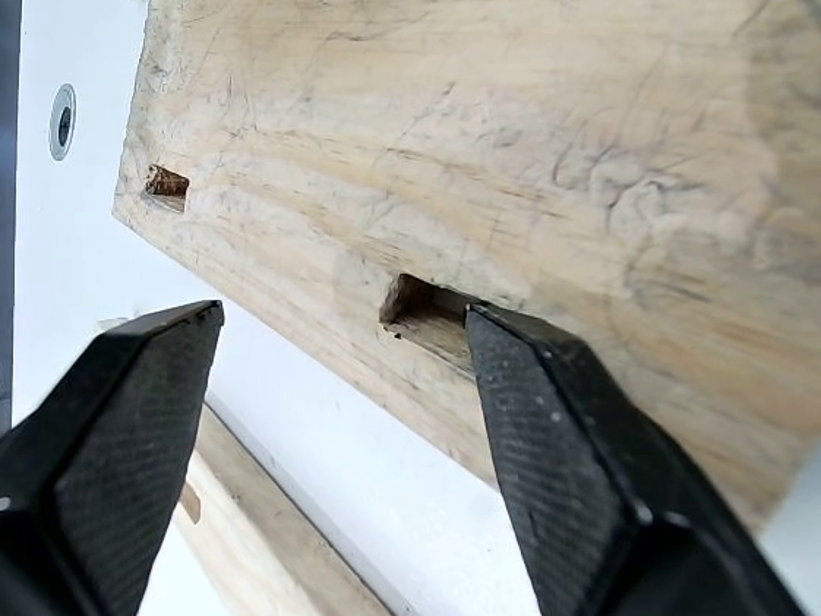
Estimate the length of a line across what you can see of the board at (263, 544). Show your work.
Real size ≈ 3.8 cm
Edge pixels: (215, 586), (300, 512)
Size in the image = √((300 - 215)² + (586 - 512)²) = 113 px
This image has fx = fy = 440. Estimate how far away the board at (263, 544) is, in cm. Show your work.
Depth = focal length · real size / size in the image = 440 · 3.8 / 113 = 14.8 cm
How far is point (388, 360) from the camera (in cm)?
11.0
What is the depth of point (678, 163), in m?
0.078
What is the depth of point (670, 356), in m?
0.075
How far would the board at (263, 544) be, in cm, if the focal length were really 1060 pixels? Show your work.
Depth = focal length · real size / size in the image = 1060 · 3.8 / 113 = 35.6 cm
